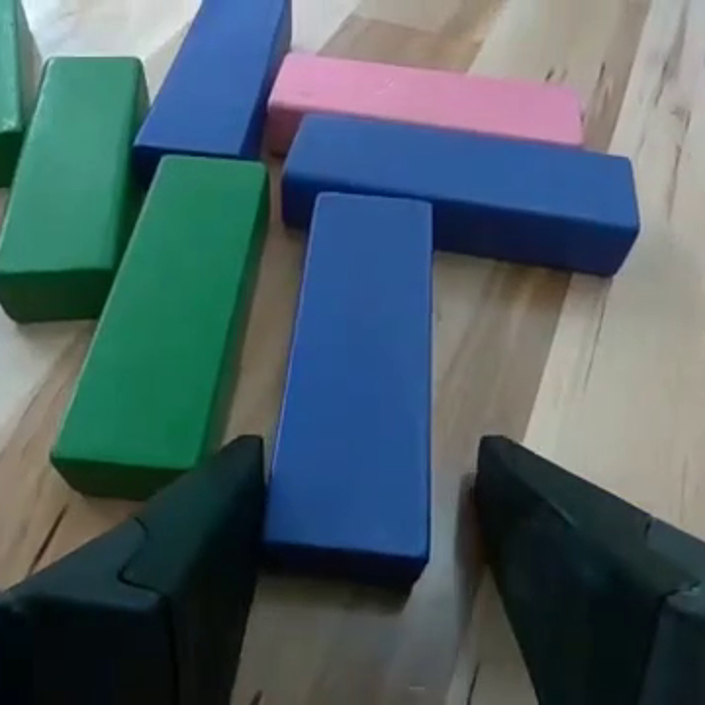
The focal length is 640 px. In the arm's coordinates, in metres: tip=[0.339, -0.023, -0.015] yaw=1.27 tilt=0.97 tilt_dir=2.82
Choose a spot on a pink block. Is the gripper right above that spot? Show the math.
Pink block: at (423, 96)
Spot straight below the gripper: (378, 468)
Error right in the image ~ 0.015 m
Error up in the image ~ 0.090 m
Image right, in the arm's axes = (cos(yaw), sin(yaw)) = (cos(1.27), sin(1.27)) = (0.296, 0.955)
Image up, in the arm's axes = (-sin(yaw), cos(yaw)) = (-0.955, 0.296)
Move = error right * image right + error up * image up = 0.015 * (0.296, 0.955) + 0.090 * (-0.955, 0.296) = (-0.082, 0.041) m
New position = tip + move = (0.339, -0.023) + (-0.082, 0.041) = (0.257, 0.018) m
Distance to move = sqrt((-0.082)**2 + 0.041**2) = 0.092 m
Lined up (within 0.02 m)? 0.092 >= 0.02, so no
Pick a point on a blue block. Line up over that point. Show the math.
Blue block: at (355, 373)
Spot straight below the gripper: (378, 468)
Error right in the image ~ -0.004 m
Error up in the image ~ 0.010 m
Image right, in the arm's axes = (cos(yaw), sin(yaw)) = (cos(1.27), sin(1.27)) = (0.296, 0.955)
Image up, in the arm's axes = (-sin(yaw), cos(yaw)) = (-0.955, 0.296)
Move = error right * image right + error up * image up = -0.004 * (0.296, 0.955) + 0.010 * (-0.955, 0.296) = (-0.011, -0.001) m
New position = tip + move = (0.339, -0.023) + (-0.011, -0.001) = (0.328, -0.024) m
Distance to move = sqrt((-0.011)**2 + (-0.001)**2) = 0.011 m
Lined up before the move (within 0.02 m)? 0.011 < 0.02, so yes
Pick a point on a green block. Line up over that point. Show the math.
Green block: at (165, 322)
Spot straight below the gripper: (378, 468)
Error right in the image ~ -0.037 m
Error up in the image ~ 0.021 m
Image right, in the arm's axes = (cos(yaw), sin(yaw)) = (cos(1.27), sin(1.27)) = (0.296, 0.955)
Image up, in the arm's axes = (-sin(yaw), cos(yaw)) = (-0.955, 0.296)
Move = error right * image right + error up * image up = -0.037 * (0.296, 0.955) + 0.021 * (-0.955, 0.296) = (-0.031, -0.029) m
New position = tip + move = (0.339, -0.023) + (-0.031, -0.029) = (0.308, -0.052) m
Distance to move = sqrt((-0.031)**2 + (-0.029)**2) = 0.042 m
Lined up before the move (within 0.02 m)? 0.042 >= 0.02, so no
